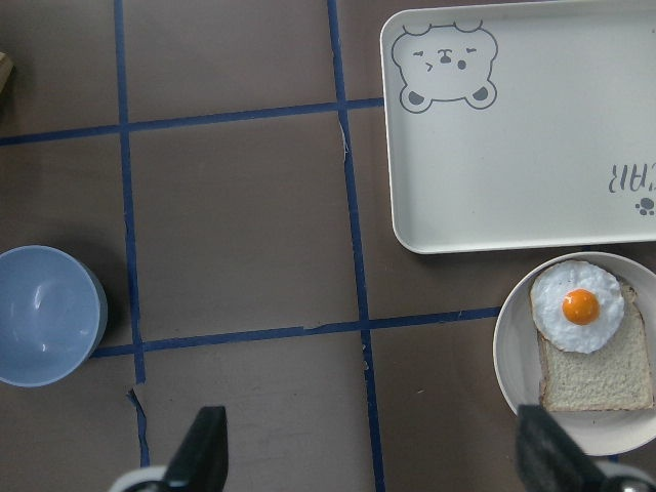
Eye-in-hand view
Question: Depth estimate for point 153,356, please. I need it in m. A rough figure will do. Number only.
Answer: 0.50

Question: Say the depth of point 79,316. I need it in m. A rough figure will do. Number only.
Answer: 0.50

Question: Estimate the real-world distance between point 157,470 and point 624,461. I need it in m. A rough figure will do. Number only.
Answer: 0.48

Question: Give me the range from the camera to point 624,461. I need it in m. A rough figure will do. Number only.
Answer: 0.48

